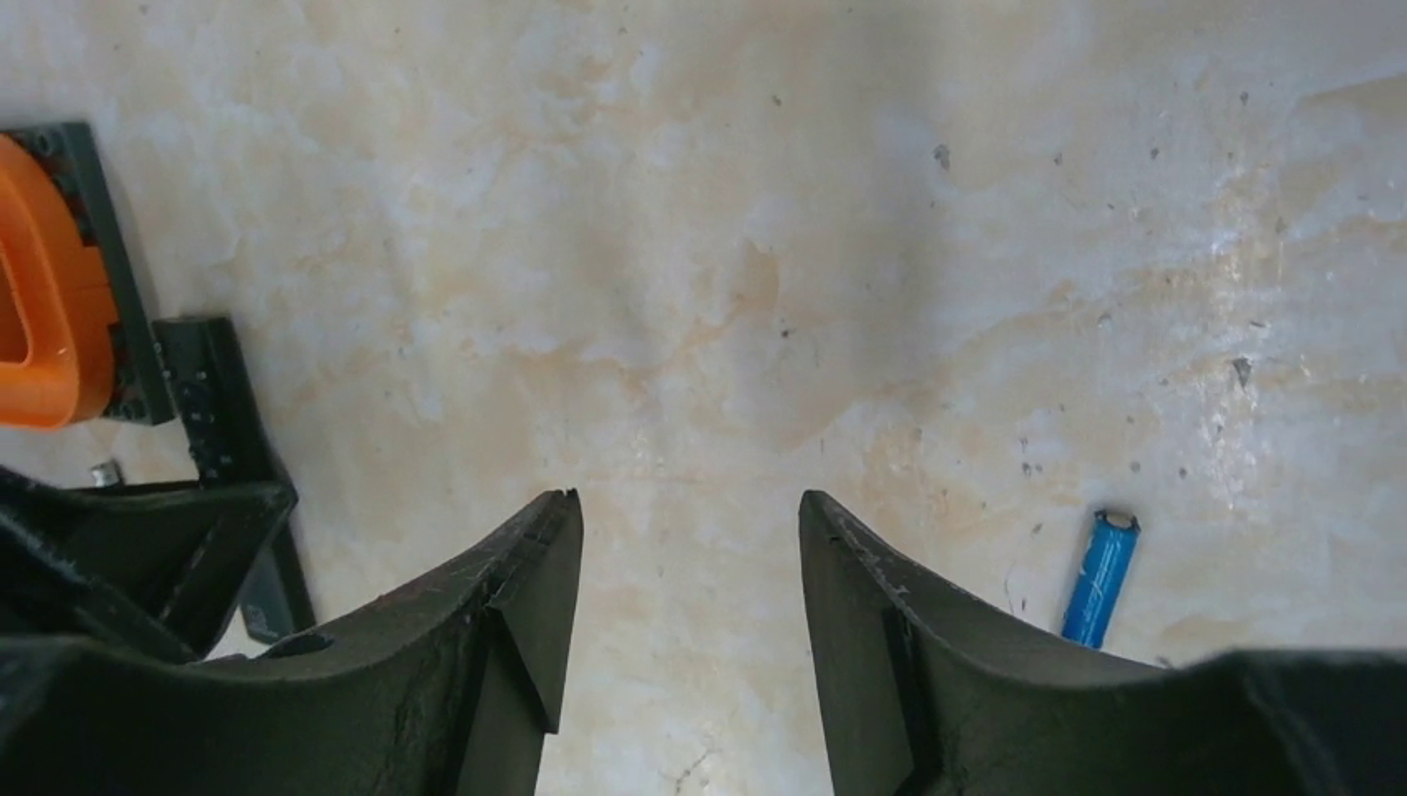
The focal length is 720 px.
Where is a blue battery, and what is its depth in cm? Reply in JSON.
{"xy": [1115, 526], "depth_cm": 17.7}
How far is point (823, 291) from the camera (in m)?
0.195
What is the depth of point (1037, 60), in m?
0.160
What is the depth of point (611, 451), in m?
0.238
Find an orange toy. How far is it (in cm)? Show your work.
Location: (55, 294)
Edge pixels: (58, 189), (58, 427)
Size in pixels = 427 - 189 = 238 px
Actual size: about 10.3 cm
Distance from the camera = focal length * actual size / size in pixels = 720 * 10.3 / 238 = 31.2 cm
